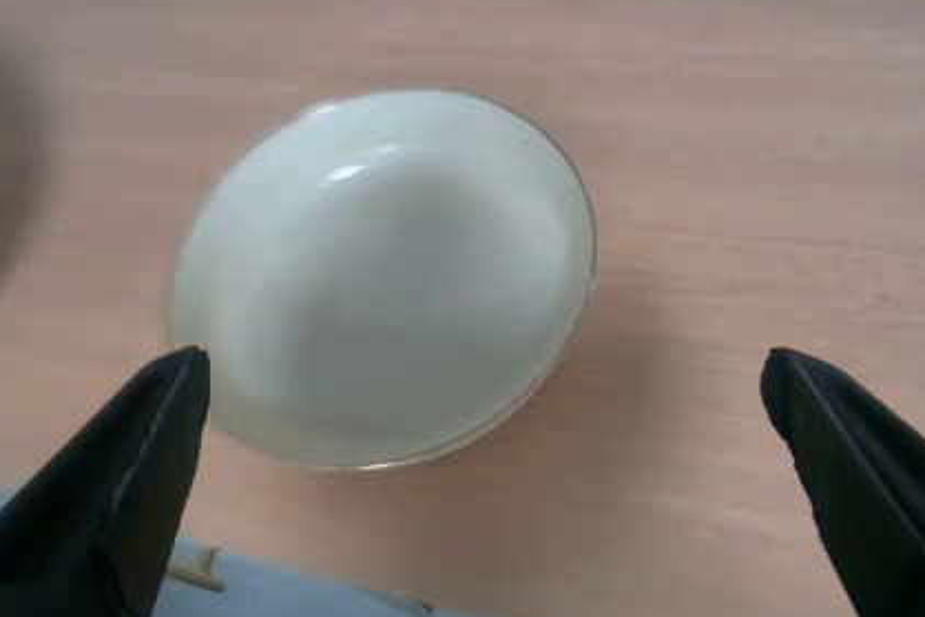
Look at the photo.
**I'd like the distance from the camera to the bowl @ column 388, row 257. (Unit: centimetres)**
23.2 cm

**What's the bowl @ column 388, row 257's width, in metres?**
0.134 m

